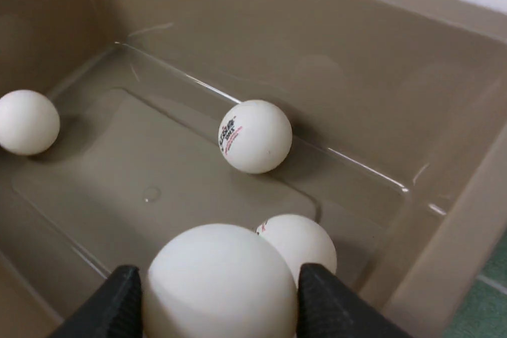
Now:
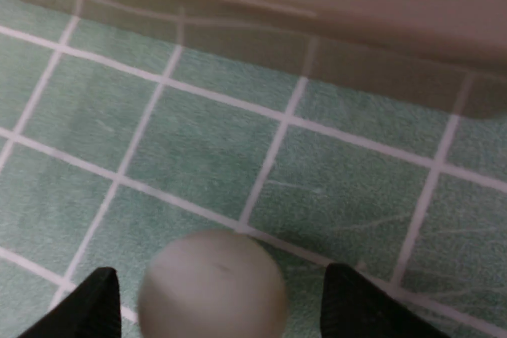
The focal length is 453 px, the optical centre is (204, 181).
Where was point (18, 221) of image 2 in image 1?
out of view
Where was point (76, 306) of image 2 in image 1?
on the gripper
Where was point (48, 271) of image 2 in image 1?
out of view
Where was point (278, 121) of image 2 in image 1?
out of view
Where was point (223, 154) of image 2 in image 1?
out of view
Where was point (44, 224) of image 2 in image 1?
out of view
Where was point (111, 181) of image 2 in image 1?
out of view
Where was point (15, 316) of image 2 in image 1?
out of view
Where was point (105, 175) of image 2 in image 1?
out of view
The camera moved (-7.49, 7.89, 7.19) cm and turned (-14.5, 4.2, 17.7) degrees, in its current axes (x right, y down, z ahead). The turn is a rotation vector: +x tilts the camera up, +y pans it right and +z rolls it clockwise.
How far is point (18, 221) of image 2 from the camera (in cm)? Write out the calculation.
In image 1: out of view, so can't triangulate
Depth by eye ≈ 17.1 cm
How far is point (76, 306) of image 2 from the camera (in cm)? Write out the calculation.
In image 1: it moves with the camera, so can't triangulate
Depth by eye ≈ 9.4 cm
